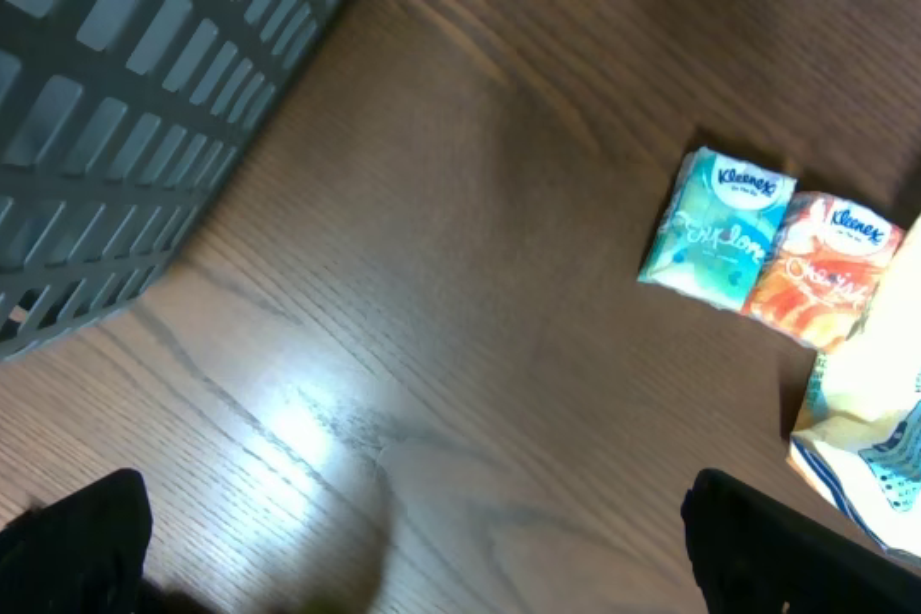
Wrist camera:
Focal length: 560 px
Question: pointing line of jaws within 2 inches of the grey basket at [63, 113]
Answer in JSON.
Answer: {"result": false}

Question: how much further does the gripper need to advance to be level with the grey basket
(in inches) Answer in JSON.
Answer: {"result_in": 3.5}

